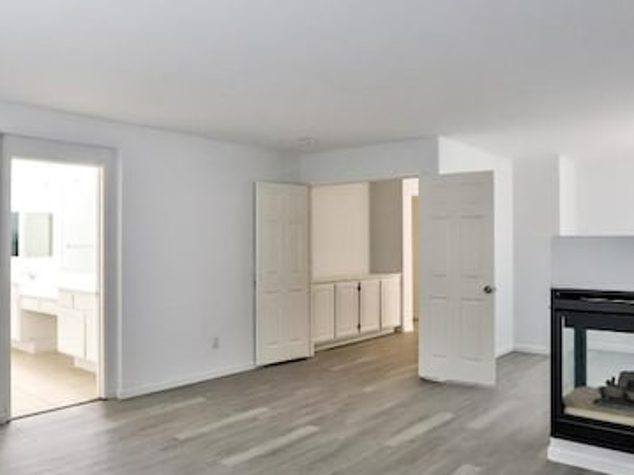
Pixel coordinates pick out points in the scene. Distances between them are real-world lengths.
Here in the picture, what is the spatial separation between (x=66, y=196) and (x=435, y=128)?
470cm

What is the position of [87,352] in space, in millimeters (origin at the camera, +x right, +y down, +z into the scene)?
(-2335, 1166, 5953)

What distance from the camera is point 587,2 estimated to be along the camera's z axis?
101 inches

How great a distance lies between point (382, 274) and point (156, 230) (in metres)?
3.99

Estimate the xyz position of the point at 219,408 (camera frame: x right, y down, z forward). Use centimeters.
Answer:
(-80, 140, 483)

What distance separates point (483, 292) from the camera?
5.61 meters

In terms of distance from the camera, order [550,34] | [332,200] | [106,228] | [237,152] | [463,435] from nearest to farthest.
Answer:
1. [550,34]
2. [463,435]
3. [106,228]
4. [237,152]
5. [332,200]

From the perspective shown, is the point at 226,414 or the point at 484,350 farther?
the point at 484,350

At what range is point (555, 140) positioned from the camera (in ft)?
19.8

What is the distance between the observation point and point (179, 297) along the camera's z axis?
564 cm

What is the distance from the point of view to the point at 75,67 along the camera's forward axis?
3.46 metres

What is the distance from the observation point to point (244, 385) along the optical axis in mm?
5610

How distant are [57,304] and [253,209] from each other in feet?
7.81

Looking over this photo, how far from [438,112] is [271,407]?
277 cm

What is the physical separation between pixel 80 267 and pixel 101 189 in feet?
8.42

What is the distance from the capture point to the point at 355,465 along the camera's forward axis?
3.63 metres

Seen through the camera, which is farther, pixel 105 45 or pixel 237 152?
pixel 237 152

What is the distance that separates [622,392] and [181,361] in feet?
12.3

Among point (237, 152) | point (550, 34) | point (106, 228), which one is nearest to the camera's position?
point (550, 34)

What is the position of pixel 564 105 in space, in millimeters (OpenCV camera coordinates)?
(1879, -1009, 4511)

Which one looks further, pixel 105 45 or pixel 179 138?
pixel 179 138

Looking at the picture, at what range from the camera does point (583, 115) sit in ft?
16.0

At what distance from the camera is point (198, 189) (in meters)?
5.84
